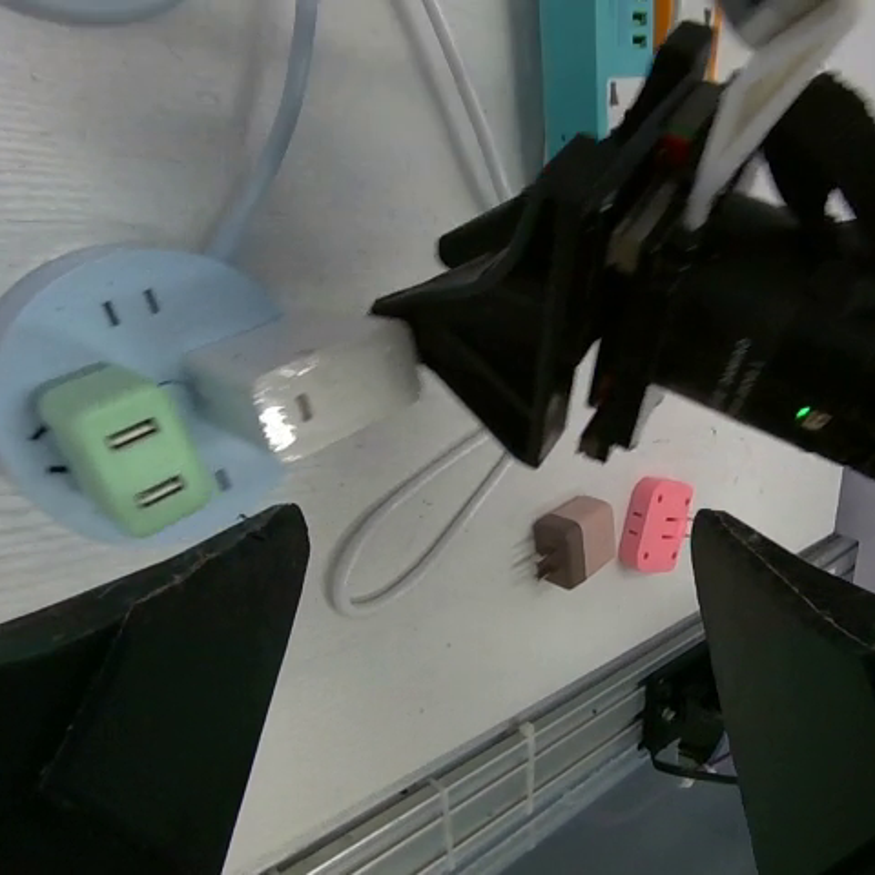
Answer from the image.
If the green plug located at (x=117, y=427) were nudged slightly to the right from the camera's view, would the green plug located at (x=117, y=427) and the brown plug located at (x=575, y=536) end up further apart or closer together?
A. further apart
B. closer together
B.
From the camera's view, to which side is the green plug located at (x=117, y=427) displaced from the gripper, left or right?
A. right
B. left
B.
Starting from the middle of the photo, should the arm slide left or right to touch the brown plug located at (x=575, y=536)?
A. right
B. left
A.
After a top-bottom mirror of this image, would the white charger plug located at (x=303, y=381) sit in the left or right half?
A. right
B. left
B.
